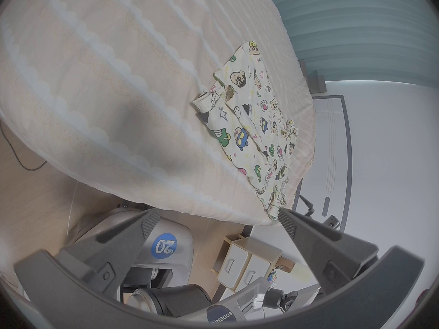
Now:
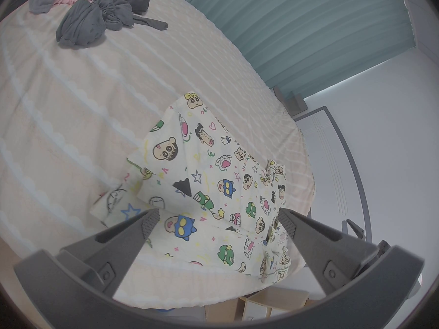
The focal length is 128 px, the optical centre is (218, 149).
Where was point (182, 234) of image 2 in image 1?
[239, 144]
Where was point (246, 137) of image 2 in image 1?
[278, 93]
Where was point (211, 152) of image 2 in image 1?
[259, 94]
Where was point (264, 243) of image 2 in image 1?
[276, 178]
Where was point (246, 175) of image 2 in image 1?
[274, 122]
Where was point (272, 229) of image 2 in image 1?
[280, 173]
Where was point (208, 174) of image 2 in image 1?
[255, 109]
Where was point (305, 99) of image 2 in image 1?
[326, 82]
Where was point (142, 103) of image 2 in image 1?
[223, 37]
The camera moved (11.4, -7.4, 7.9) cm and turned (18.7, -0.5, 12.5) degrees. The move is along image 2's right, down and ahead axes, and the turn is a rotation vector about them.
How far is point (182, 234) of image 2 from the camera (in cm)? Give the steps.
In image 1: (239, 144)
Lens distortion: too large to triangulate
Estimated depth ≈ 18.3 cm
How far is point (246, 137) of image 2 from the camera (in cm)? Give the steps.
In image 1: (278, 93)
Lens distortion: too large to triangulate
Estimated depth ≈ 44.4 cm
